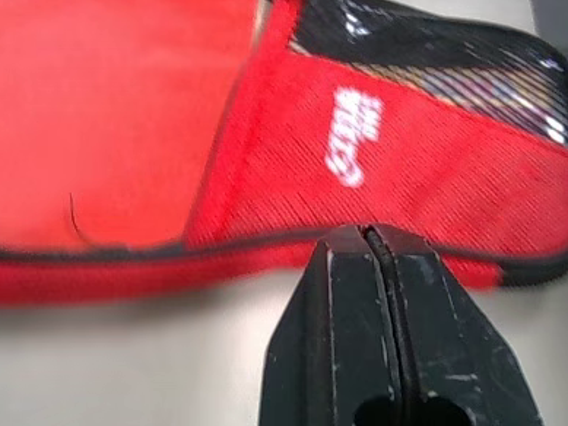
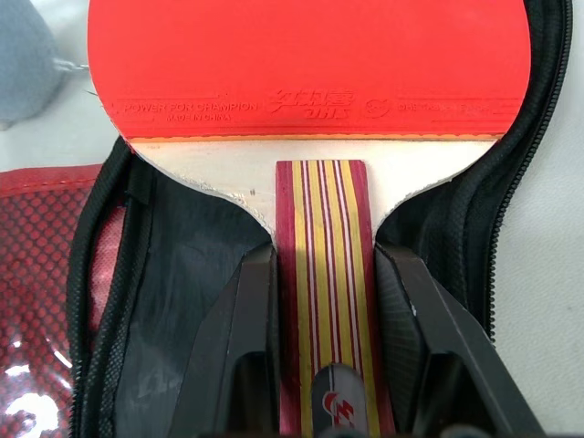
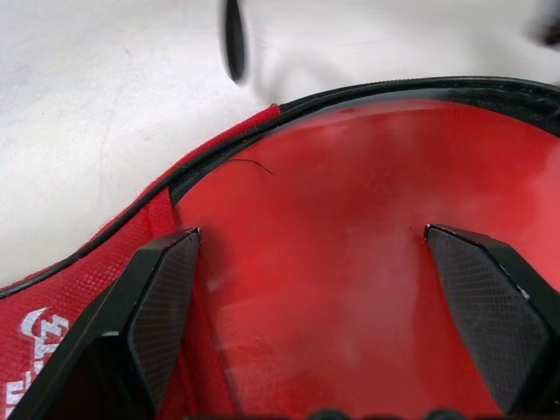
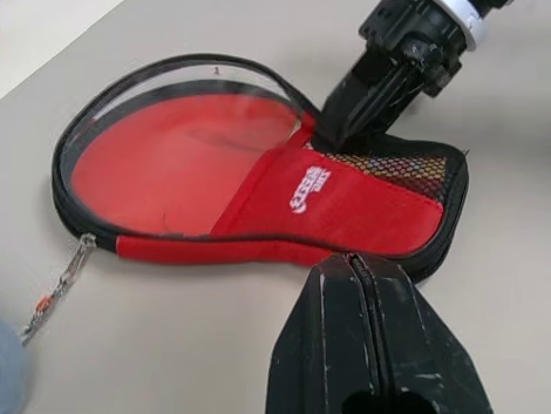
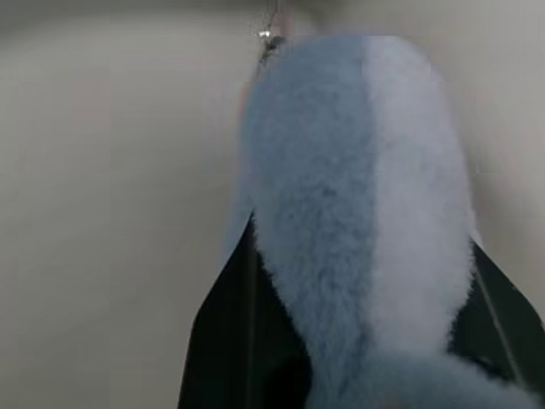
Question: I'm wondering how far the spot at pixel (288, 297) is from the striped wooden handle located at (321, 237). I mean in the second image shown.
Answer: 1.6 centimetres

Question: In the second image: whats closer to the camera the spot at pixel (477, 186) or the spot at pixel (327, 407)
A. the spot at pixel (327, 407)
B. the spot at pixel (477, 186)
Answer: A.

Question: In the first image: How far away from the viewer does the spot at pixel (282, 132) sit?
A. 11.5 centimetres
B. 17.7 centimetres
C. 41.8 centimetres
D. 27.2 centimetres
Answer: B.

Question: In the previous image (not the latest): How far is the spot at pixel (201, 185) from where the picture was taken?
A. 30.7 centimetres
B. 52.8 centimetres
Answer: A.

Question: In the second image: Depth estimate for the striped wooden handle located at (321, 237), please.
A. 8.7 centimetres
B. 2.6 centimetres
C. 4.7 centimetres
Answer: A.

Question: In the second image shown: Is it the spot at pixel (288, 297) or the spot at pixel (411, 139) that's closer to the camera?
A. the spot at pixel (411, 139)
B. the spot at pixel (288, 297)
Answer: B.

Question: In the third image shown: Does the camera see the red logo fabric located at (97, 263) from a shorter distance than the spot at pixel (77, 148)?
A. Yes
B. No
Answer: A.

